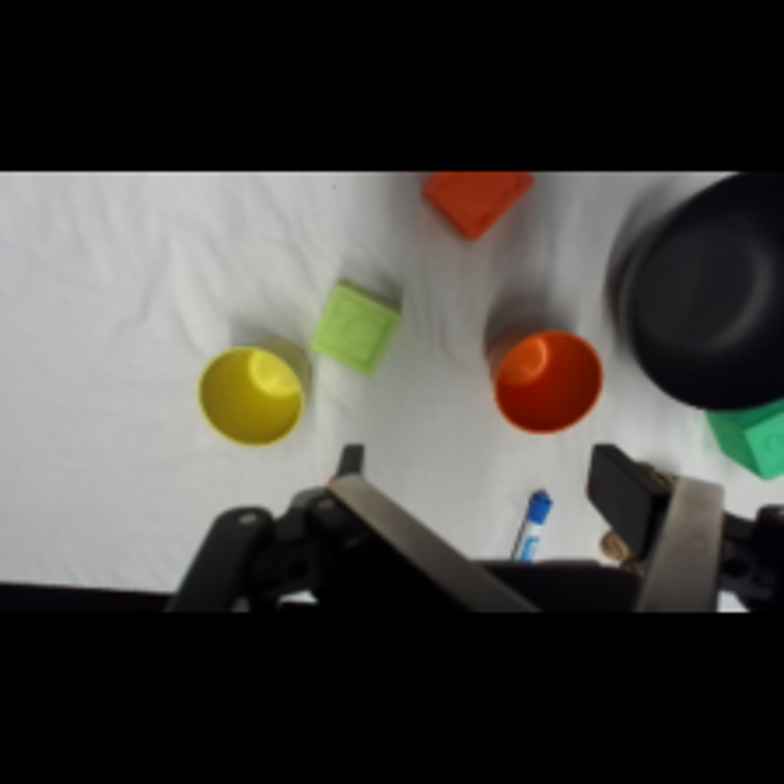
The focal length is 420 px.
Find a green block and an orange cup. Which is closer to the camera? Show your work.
Green block: at (355, 330), depth ≈ 32.6 cm
Orange cup: at (547, 383), depth ≈ 37.7 cm
Depths: 32.6 < 37.7
Closer: green block
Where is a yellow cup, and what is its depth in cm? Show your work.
Pixel: (250, 397)
Opposite edges: (201, 393), (302, 393)
Size in the image = 302 - 201 = 101 px
Actual size ≈ 9.1 cm
Distance = focal length · actual size / size in the image = 420 · 9.1 / 101 = 37.8 cm
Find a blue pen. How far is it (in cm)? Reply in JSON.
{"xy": [540, 509], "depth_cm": 42.8}
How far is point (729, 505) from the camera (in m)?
0.439
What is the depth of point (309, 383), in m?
0.398
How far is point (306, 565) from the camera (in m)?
0.104
